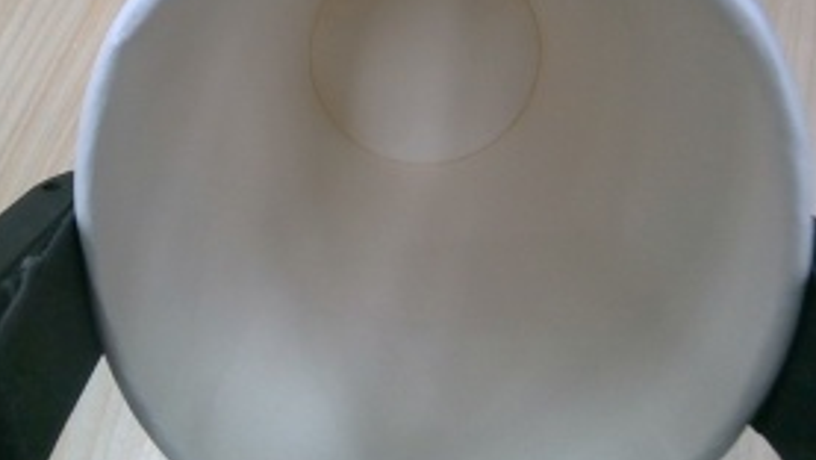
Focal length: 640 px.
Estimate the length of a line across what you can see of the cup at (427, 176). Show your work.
Physical span ≈ 7.9 cm
Opposite edges: (78, 176), (811, 176)
Span in pixels = 811 - 78 = 733 px
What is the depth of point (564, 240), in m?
0.106
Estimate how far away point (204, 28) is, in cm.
8.2
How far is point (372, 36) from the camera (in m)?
0.135
